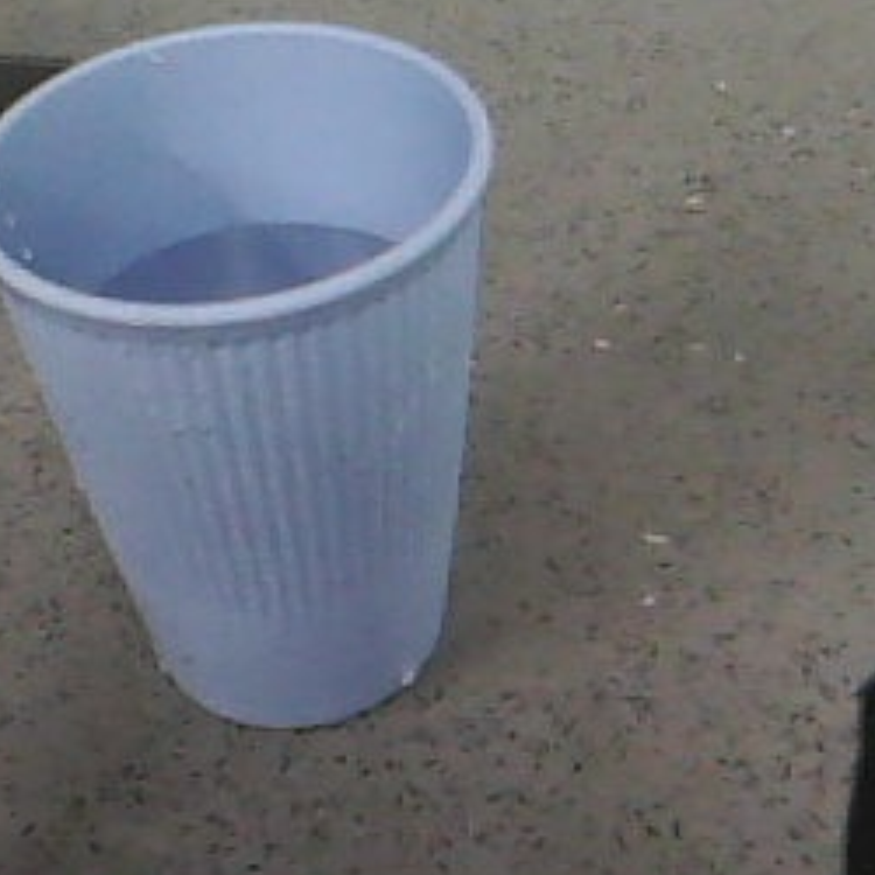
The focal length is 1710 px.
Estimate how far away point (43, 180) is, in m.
0.284
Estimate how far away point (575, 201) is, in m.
0.432
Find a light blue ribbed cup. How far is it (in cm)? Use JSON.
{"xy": [180, 204], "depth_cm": 30.5}
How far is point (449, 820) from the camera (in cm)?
29.2
